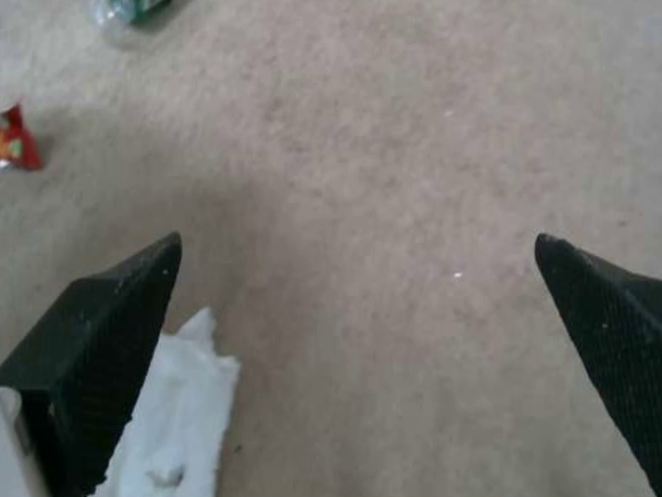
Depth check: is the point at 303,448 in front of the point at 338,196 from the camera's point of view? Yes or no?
Yes.

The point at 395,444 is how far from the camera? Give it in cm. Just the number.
24.3

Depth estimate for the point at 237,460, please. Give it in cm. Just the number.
24.1

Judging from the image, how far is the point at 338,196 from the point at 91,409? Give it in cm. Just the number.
26.4

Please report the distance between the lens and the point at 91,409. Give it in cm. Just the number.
8.0

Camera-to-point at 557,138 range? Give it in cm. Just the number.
35.5

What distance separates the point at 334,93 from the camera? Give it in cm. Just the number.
39.2

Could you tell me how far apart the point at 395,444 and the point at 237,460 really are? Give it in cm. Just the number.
9.4

